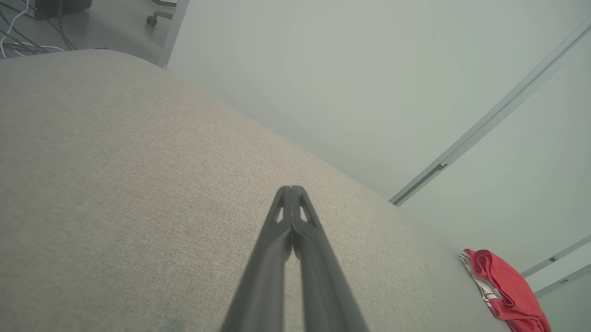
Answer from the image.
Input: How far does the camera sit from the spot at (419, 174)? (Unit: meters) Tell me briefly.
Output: Relative to the camera, the spot at (419, 174) sits at a depth of 0.913 m.
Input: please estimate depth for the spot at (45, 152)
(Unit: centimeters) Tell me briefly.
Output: The camera sees the spot at (45, 152) at a depth of 17.8 cm.
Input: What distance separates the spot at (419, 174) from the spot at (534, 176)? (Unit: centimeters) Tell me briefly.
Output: Between the spot at (419, 174) and the spot at (534, 176), the distance is 46.8 cm.
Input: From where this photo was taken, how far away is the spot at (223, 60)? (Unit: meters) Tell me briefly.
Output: Seen from the camera, the spot at (223, 60) lies at a depth of 0.717 m.
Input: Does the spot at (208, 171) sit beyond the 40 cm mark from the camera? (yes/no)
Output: No
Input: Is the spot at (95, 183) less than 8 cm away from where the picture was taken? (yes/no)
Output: No
